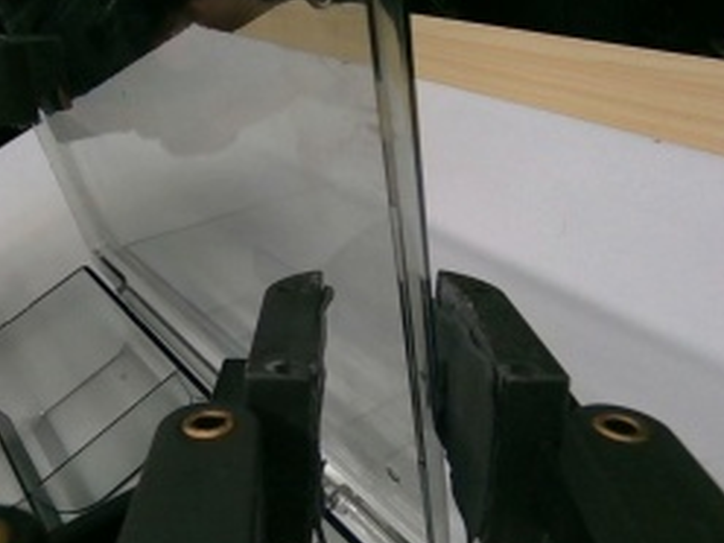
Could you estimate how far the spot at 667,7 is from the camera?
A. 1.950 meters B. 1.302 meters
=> B
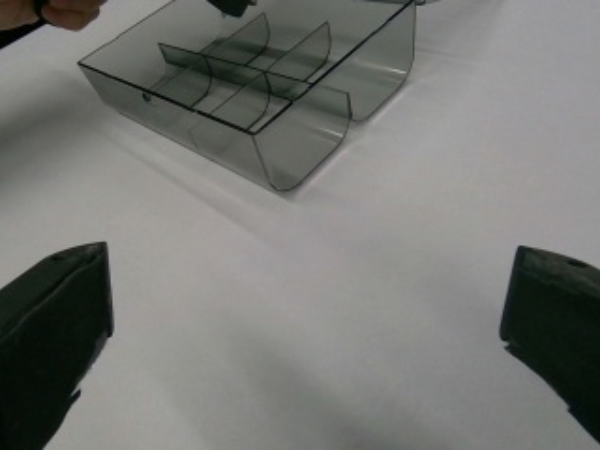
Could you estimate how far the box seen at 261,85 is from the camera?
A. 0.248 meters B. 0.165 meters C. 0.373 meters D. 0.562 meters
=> A
